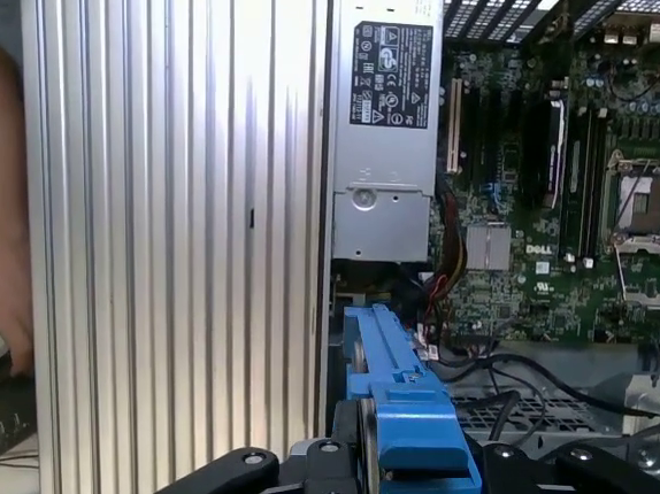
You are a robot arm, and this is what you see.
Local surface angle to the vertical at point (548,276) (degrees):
88
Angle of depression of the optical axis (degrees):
88
